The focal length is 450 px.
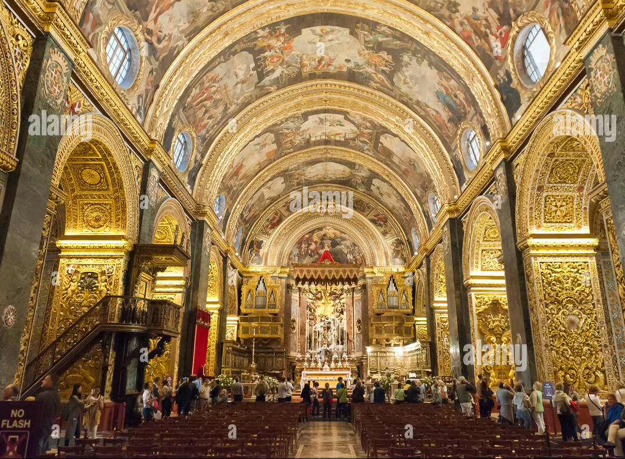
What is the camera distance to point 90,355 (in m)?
10.7

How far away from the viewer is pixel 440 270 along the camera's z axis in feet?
68.4

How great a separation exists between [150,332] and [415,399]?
921 cm

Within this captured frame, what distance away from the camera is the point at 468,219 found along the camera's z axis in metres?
16.7

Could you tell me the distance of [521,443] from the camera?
5.63 m

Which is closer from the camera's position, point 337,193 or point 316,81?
point 316,81

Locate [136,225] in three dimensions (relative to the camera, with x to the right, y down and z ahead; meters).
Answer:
(-4.87, -0.12, 12.59)

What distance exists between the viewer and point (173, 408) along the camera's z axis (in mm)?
15114

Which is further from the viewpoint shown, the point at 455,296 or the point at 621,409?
the point at 455,296

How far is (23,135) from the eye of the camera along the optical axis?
7.80 meters

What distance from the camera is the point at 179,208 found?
1632 cm

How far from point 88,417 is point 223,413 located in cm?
282

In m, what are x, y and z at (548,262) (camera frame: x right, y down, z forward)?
(6.13, 0.86, 11.59)

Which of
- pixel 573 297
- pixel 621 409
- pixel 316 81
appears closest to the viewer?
pixel 621 409

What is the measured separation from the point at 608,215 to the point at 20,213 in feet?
42.1

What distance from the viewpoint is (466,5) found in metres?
12.6

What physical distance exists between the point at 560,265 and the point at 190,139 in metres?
12.9

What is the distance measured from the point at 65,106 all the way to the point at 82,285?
4706 mm

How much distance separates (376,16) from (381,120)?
5.51 m

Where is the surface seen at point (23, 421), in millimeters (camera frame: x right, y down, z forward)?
(-3440, 2287, 5440)

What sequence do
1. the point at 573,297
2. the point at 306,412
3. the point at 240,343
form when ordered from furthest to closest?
the point at 240,343 → the point at 306,412 → the point at 573,297

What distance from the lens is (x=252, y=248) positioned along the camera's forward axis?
28.8 meters

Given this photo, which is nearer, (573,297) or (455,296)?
(573,297)
